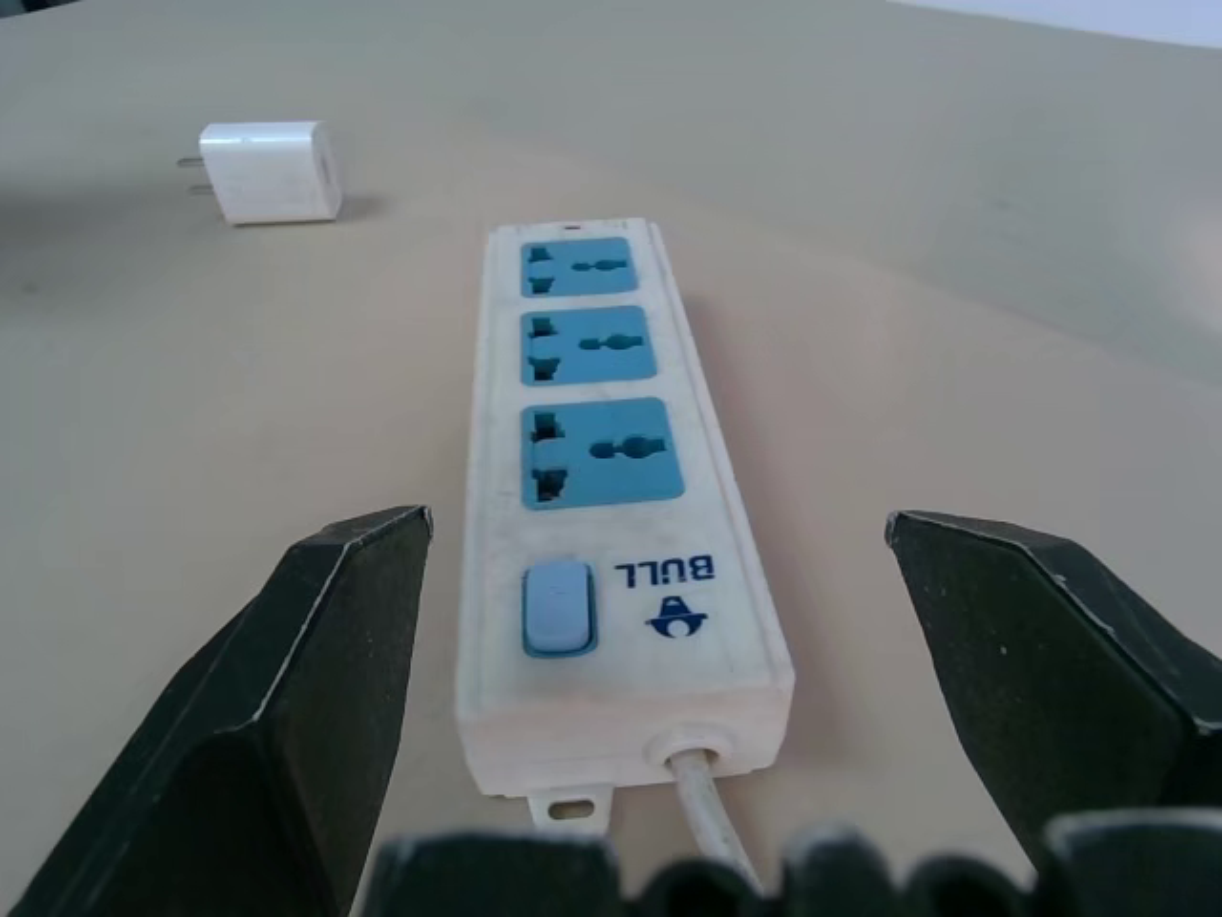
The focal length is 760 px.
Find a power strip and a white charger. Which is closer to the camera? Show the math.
Power strip: at (621, 644), depth ≈ 12.3 cm
White charger: at (270, 167), depth ≈ 29.6 cm
Comparison: 12.3 < 29.6
Answer: power strip
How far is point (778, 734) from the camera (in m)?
0.13
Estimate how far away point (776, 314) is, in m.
0.25
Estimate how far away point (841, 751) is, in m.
0.14
